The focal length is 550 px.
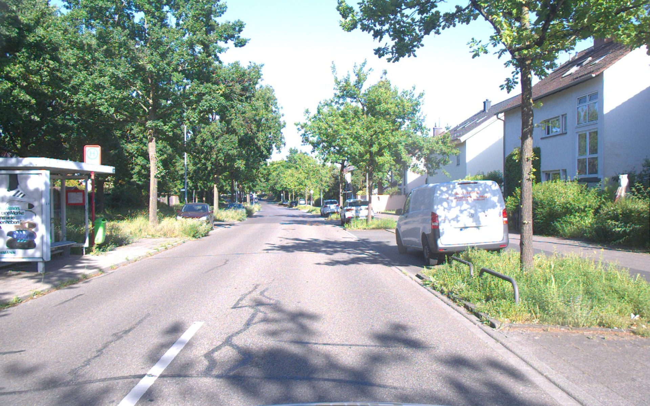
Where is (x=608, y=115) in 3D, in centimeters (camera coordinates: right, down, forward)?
(1304, -377, 2566)

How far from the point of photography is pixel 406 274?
38.2 feet

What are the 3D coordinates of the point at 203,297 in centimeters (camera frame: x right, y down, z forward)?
(-205, 150, 883)

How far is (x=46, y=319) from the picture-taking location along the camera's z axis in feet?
25.3

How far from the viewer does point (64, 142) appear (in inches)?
1303

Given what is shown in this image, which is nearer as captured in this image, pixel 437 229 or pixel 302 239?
pixel 437 229

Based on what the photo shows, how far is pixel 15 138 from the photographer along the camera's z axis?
107ft

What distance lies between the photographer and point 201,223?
2464 centimetres

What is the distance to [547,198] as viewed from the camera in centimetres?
2013

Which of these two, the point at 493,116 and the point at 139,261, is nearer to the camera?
the point at 139,261

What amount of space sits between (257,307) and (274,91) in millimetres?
41980

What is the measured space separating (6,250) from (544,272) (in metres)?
10.7

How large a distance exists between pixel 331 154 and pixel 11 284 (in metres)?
35.0

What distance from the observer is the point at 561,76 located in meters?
32.6

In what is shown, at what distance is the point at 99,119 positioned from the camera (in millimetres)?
26944

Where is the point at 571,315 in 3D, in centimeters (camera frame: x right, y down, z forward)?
(287, 131, 649)

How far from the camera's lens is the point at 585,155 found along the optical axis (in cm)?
2733

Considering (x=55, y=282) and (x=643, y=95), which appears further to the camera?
(x=643, y=95)

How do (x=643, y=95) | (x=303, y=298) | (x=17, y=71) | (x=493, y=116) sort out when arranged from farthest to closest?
(x=493, y=116) → (x=643, y=95) → (x=17, y=71) → (x=303, y=298)

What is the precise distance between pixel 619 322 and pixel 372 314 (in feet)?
9.84

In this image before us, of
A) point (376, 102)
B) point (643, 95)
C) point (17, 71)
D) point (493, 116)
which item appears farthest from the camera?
point (493, 116)

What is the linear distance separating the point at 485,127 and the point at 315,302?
40.8 metres

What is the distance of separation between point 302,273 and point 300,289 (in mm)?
2109
